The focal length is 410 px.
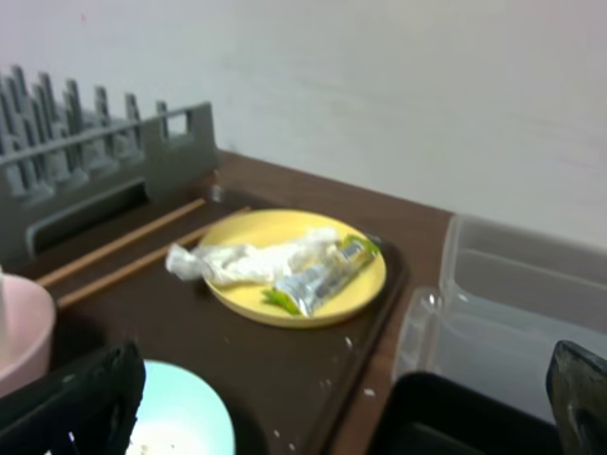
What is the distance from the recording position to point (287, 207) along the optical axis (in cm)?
55.2

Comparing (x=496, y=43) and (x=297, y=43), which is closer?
(x=496, y=43)

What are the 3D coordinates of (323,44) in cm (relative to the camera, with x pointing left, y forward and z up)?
(-2.8, 57.5, 25.7)

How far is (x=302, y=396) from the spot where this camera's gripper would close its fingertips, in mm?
219

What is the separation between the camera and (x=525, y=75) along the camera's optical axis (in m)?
0.486

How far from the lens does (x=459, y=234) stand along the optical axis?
335 millimetres

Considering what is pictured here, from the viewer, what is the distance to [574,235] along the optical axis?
21.04 inches

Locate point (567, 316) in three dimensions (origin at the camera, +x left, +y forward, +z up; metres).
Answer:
(-0.239, 0.350, -0.081)

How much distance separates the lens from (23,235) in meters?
0.383

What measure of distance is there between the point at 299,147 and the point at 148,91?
289 millimetres

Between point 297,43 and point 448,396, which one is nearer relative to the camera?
point 448,396

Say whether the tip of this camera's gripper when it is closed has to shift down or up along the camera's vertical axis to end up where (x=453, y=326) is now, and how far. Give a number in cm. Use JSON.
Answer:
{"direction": "down", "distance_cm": 3.3}

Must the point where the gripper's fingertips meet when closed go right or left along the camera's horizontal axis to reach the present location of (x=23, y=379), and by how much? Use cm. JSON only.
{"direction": "left", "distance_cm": 16.9}

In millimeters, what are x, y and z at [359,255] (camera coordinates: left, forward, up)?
(-58, 413, -29)

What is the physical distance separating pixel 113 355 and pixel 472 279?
0.344 metres

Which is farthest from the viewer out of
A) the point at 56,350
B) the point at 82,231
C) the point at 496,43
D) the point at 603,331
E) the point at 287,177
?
the point at 287,177

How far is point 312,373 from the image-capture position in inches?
12.37

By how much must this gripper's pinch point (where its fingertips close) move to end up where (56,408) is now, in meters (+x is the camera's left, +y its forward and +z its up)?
(0.049, -0.023, 0.004)

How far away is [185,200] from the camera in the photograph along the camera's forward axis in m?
0.532

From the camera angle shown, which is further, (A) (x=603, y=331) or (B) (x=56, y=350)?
(A) (x=603, y=331)

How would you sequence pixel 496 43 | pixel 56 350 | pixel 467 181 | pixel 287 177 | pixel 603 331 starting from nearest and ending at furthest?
pixel 56 350, pixel 603 331, pixel 496 43, pixel 467 181, pixel 287 177

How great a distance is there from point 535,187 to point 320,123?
321 millimetres

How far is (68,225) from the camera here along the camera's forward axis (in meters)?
0.428

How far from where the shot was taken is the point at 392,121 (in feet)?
1.895

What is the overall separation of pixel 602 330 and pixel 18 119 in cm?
76.3

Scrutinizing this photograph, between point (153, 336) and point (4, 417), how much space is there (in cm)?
28.1

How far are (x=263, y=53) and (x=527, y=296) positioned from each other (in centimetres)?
49.0
